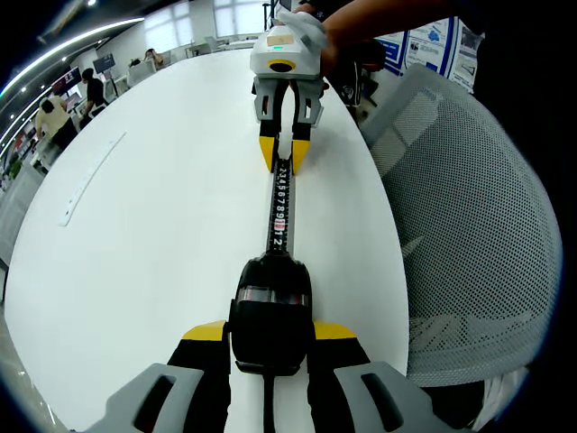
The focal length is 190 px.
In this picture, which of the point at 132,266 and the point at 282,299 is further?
the point at 132,266

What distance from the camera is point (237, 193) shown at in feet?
0.77

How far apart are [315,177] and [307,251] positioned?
0.11 meters

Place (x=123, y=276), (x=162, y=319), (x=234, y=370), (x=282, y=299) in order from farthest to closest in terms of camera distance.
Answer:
(x=123, y=276) > (x=162, y=319) > (x=234, y=370) > (x=282, y=299)

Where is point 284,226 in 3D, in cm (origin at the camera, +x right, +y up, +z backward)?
(0.4, 0.3, -20.6)

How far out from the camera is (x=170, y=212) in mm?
224

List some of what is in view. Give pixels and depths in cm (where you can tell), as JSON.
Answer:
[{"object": "grey mesh chair", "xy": [468, 225]}, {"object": "blade", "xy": [279, 205], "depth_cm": 22.0}, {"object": "black tape measure case", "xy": [270, 305], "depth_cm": 9.2}]

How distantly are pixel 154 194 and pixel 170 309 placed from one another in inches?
6.85

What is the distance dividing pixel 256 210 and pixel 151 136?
0.35 metres

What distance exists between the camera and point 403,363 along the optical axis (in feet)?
0.43

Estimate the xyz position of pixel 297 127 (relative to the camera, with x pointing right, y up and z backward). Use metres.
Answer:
(0.021, 0.125, -0.212)

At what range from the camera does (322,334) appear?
85mm

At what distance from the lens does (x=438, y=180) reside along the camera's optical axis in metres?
0.19

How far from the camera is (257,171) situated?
252 millimetres

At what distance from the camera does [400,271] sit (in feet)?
0.59

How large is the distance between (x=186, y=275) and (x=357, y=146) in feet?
1.03

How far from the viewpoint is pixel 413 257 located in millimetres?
212

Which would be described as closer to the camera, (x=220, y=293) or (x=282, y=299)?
(x=282, y=299)
